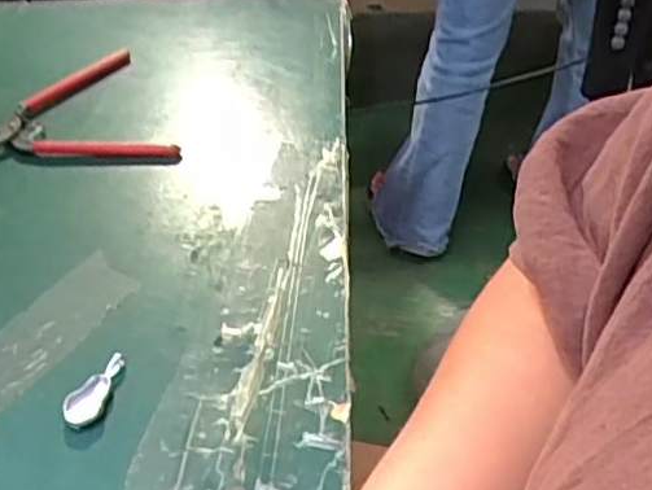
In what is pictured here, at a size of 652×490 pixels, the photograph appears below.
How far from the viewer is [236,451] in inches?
13.42

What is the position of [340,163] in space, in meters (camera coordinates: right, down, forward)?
(0.009, -0.053, 0.503)

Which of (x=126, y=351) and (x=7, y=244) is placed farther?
(x=7, y=244)

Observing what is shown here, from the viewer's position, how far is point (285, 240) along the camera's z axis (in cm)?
44.7

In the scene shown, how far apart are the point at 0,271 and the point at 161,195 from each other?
104mm

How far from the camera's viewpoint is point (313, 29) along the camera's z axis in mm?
633

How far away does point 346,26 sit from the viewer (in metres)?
0.625

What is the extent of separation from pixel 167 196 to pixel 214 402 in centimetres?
16.3

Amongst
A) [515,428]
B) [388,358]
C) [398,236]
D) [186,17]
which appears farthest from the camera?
[398,236]

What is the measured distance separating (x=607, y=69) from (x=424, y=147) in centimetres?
45.5

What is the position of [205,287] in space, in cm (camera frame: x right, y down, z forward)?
(-6.6, 2.3, 42.1)

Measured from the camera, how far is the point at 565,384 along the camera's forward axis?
0.285m

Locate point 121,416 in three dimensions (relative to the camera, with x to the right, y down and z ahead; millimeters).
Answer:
(-95, 80, 359)

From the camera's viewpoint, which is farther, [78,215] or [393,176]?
[393,176]

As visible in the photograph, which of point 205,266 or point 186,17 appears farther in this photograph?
point 186,17

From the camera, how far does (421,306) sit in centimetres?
144.2

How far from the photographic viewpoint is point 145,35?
0.632 metres

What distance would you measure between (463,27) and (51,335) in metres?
0.961

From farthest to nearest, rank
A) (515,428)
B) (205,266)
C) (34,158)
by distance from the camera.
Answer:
(34,158), (205,266), (515,428)

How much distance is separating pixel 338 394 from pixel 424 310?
1079 mm

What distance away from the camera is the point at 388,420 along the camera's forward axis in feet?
4.214

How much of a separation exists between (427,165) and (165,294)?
39.83 inches

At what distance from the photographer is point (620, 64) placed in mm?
930
